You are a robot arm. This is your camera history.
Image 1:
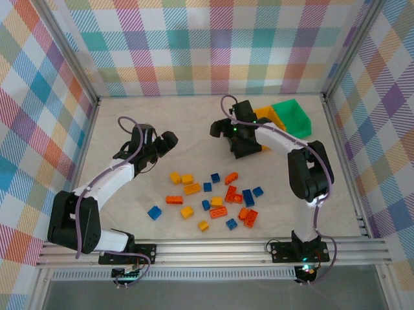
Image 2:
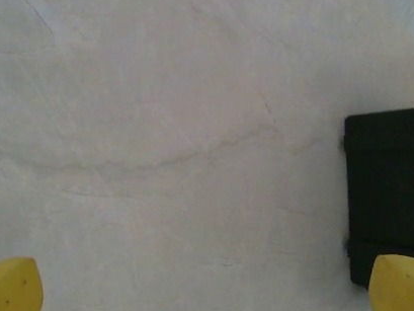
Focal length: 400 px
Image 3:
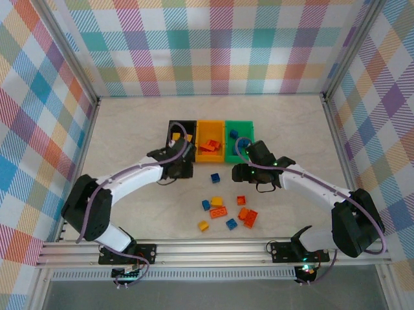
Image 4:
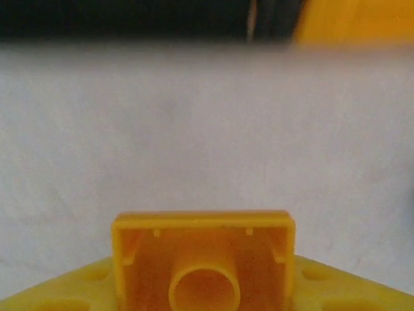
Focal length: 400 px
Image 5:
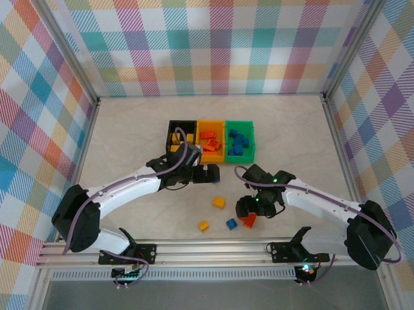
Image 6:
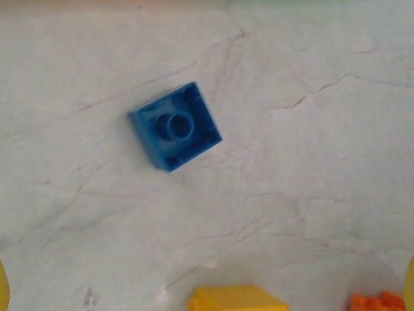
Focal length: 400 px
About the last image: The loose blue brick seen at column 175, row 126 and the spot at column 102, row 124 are 3.5 centimeters apart.
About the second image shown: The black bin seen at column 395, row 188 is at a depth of 31.7 centimeters.
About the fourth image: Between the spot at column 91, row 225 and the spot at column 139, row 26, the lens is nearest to the spot at column 139, row 26.
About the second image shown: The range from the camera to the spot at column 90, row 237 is 21.0 centimeters.
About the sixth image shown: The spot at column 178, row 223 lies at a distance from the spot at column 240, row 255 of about 4.3 centimeters.
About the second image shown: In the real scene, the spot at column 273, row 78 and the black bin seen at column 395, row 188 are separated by 13.1 centimeters, point to point.
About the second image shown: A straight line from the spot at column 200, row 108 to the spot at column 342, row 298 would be 21.3 centimeters long.
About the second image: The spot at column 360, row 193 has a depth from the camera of 34.4 centimeters.
